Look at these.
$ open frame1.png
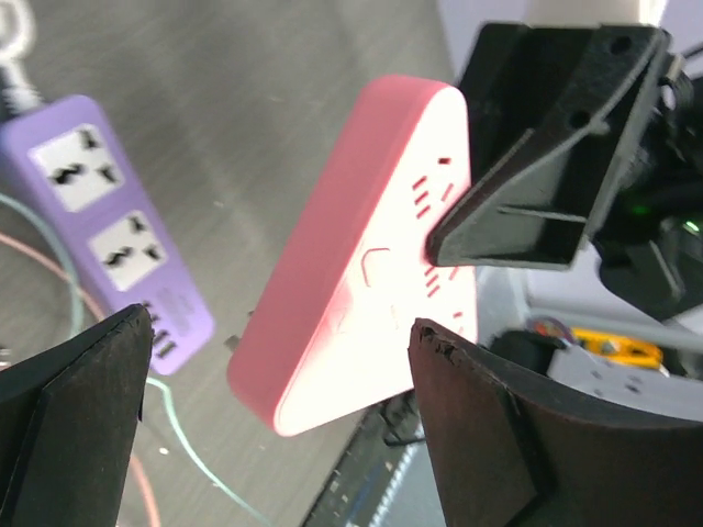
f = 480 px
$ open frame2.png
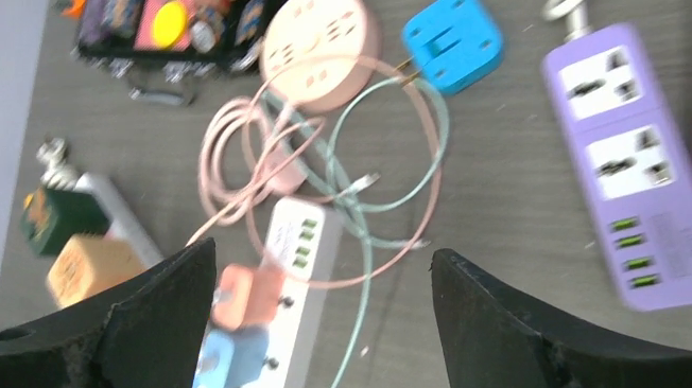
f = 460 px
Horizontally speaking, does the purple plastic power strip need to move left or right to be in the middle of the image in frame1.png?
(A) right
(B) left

A

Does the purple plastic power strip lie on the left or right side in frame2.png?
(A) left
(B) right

B

